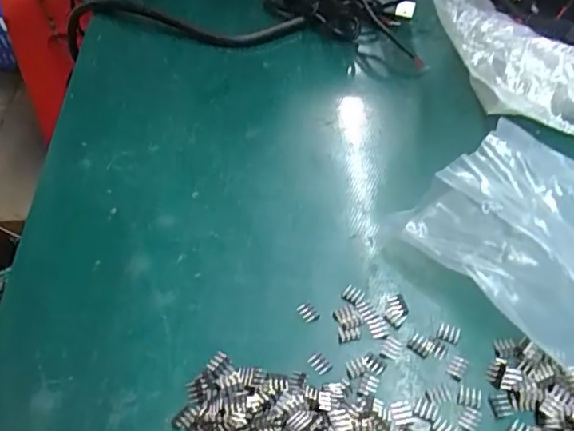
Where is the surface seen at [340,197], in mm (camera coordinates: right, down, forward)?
(30, -10, 300)

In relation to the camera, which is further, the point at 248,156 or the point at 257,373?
the point at 248,156

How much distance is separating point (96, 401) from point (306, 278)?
4.35 inches

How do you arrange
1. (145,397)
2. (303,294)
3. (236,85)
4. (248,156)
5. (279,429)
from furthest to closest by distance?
(236,85) > (248,156) > (303,294) > (145,397) > (279,429)

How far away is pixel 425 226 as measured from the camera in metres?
0.290

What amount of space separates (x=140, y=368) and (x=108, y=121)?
16.7cm

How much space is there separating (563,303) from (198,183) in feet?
0.656

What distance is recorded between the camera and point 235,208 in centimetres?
29.6

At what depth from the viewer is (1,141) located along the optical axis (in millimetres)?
1358

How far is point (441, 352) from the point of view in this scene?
0.800 feet

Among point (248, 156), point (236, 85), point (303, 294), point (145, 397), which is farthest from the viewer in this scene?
point (236, 85)

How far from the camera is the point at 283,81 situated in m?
0.364

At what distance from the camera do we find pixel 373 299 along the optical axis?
0.855 feet

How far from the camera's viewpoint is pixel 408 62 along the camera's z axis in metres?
0.367

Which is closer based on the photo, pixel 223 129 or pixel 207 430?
pixel 207 430

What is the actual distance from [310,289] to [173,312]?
0.220 feet

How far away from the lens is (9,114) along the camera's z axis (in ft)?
4.425

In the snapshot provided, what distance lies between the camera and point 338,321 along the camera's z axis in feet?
0.830

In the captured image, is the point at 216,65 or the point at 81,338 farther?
the point at 216,65

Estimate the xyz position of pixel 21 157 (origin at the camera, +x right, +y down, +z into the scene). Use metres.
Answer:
(-0.670, -0.144, 1.363)

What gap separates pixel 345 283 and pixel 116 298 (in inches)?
4.39

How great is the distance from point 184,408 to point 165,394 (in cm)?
1.1

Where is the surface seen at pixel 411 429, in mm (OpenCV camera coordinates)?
(52, 90, 221)
